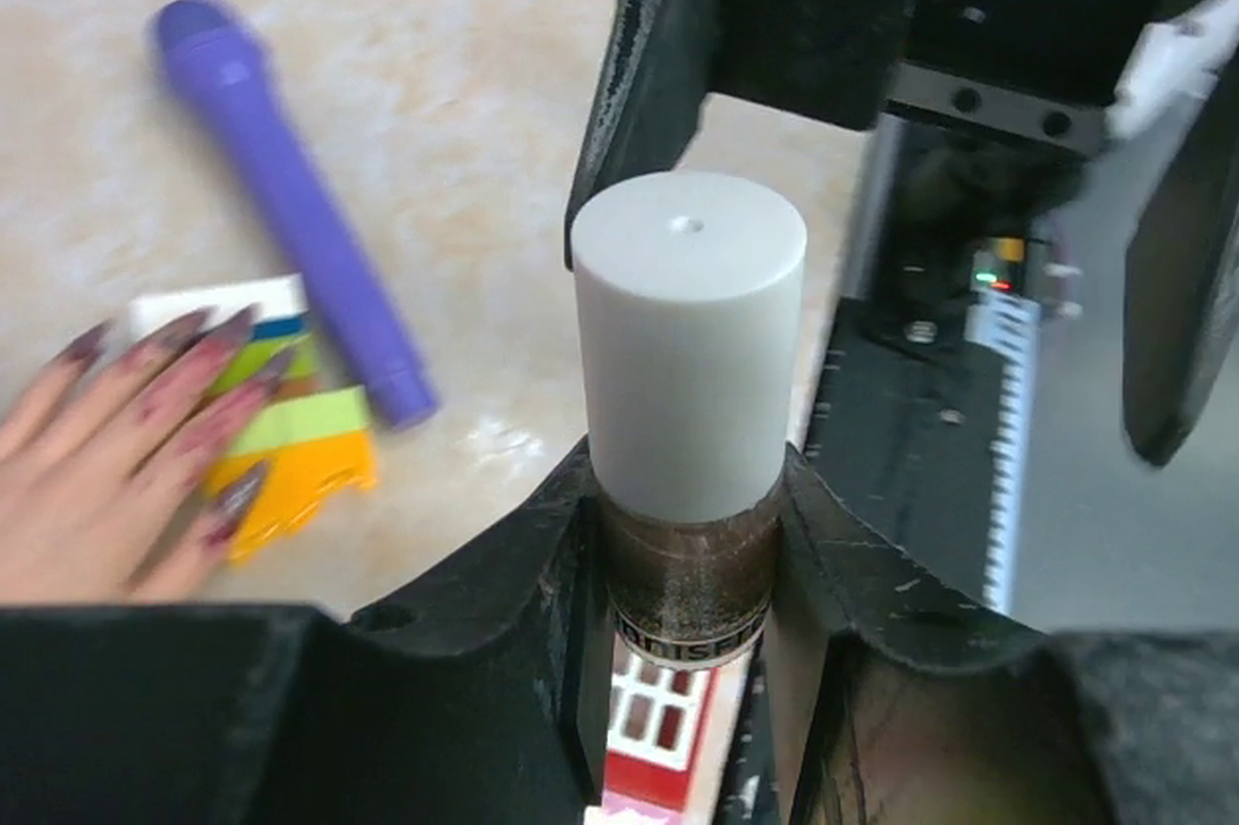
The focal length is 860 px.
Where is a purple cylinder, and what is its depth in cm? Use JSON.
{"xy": [210, 50], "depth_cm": 39.3}
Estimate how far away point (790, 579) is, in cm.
9.5
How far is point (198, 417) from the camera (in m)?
0.318
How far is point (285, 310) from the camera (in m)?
0.365
